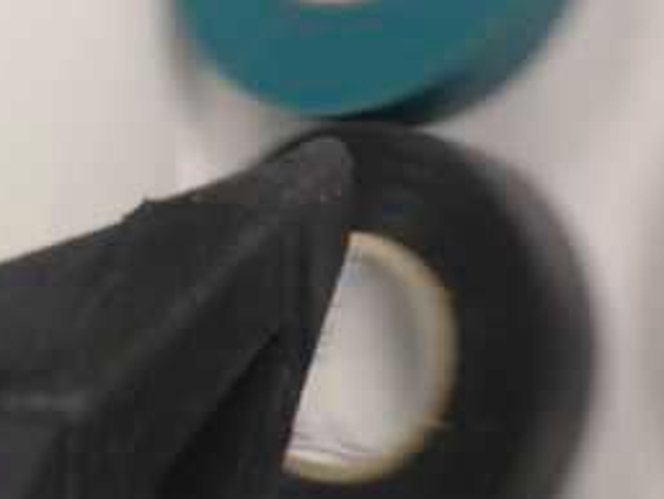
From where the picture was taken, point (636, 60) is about 243 mm away.
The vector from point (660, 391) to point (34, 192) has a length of 101 mm.
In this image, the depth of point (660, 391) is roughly 238 mm.
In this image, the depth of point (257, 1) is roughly 256 mm.
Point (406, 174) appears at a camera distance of 240 mm.
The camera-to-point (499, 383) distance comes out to 230 mm.
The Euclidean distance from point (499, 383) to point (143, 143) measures 83 mm.
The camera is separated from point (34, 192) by 262 mm.
